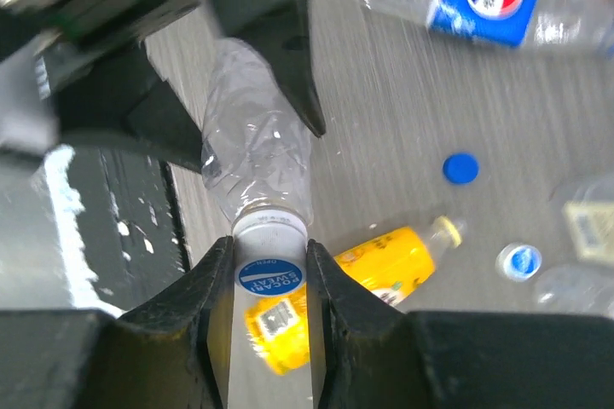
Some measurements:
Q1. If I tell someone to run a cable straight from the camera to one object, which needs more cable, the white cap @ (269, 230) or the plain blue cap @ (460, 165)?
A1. The plain blue cap

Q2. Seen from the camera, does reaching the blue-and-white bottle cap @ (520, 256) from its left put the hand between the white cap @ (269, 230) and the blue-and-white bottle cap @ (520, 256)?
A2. Yes

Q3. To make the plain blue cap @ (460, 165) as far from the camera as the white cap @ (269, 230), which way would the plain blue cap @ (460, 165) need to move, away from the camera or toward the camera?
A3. Toward the camera

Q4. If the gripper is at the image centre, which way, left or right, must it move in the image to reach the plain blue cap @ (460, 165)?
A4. Right

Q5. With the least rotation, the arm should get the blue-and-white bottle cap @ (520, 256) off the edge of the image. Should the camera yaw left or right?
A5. Left

